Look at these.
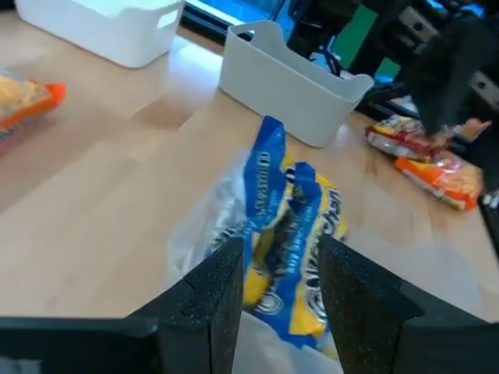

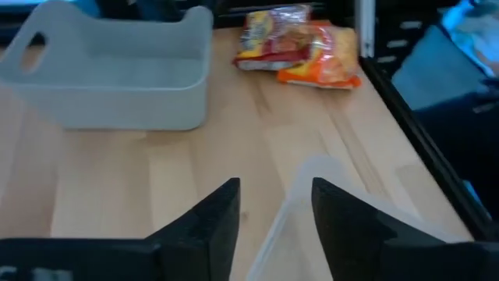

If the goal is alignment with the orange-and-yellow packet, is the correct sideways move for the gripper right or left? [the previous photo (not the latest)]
right
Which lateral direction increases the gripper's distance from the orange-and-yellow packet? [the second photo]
left
